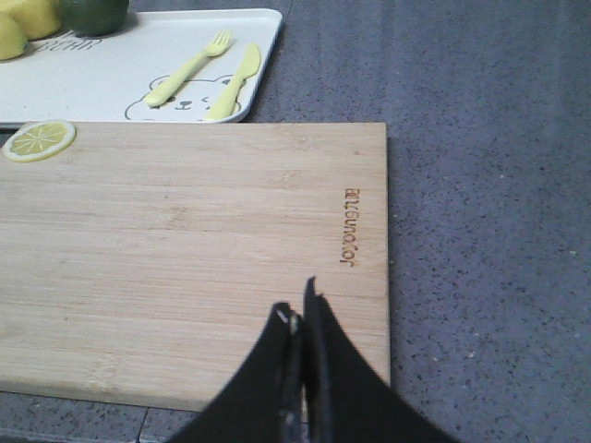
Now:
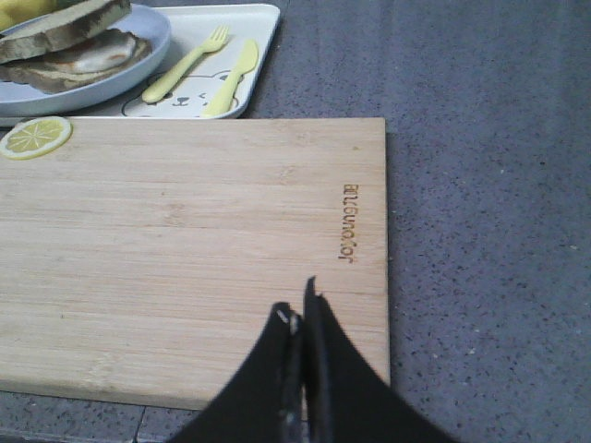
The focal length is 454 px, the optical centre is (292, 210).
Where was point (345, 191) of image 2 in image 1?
[347, 195]
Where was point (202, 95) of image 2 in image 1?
[205, 99]
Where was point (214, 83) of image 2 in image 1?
[217, 87]
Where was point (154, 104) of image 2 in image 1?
[157, 108]
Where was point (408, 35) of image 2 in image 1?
[409, 41]
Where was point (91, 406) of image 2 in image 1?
[95, 407]
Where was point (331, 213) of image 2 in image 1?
[332, 217]
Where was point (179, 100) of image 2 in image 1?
[182, 103]
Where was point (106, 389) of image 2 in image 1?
[110, 390]
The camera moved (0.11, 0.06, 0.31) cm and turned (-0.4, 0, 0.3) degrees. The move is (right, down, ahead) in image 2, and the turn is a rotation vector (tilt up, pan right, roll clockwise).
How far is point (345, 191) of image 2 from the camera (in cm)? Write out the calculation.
Match in image 1: (347, 195)
Lens distortion: small
Corrected for the turn = (347, 195) rotated by (0.4, 0, -0.3) degrees = (347, 192)
Shift in x = 347 − 345 = 2 px, too small to triangulate
Estimated depth ≈ 31.2 cm
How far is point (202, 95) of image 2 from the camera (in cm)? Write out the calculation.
Match in image 1: (205, 99)
Lens distortion: small
Corrected for the turn = (205, 99) rotated by (0.4, 0, -0.3) degrees = (204, 96)
Shift in x = 204 − 202 = 2 px, too small to triangulate
Estimated depth ≈ 45.2 cm
